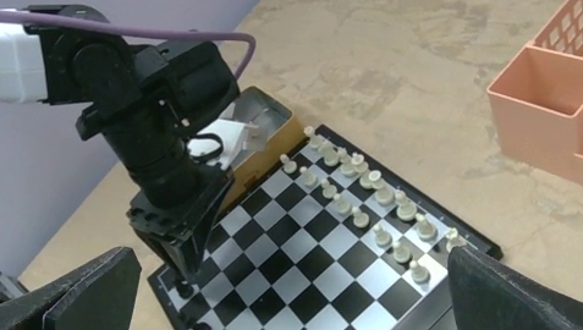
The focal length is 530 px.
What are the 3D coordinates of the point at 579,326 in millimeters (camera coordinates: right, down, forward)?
(48, 27, 85)

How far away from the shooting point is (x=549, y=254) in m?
0.448

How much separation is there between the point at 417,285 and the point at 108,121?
0.298 m

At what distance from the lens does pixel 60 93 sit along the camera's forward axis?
400mm

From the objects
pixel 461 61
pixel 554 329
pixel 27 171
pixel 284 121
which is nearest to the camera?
pixel 554 329

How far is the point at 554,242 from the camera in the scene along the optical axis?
1.486 ft

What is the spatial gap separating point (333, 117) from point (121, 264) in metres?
0.565

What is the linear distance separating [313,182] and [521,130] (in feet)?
0.734

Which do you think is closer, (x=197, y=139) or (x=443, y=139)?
(x=197, y=139)

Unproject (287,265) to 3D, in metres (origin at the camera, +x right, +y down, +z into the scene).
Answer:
(-0.004, 0.104, 0.543)

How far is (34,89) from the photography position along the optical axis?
390 mm

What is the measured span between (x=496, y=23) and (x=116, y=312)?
2.115 ft

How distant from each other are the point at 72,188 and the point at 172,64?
0.491 m

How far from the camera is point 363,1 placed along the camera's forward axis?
0.825 meters

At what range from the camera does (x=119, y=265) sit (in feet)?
0.435

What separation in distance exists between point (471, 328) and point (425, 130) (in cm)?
49.3

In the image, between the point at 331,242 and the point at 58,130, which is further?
the point at 58,130

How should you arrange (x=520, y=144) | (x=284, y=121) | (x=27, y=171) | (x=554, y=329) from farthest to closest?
1. (x=27, y=171)
2. (x=284, y=121)
3. (x=520, y=144)
4. (x=554, y=329)

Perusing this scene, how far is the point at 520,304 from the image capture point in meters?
0.100

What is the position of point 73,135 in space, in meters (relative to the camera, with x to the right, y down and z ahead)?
(-0.335, -0.045, 0.826)

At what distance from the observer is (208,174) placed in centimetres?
50.8

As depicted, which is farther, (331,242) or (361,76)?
(361,76)

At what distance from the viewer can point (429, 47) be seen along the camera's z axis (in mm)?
691
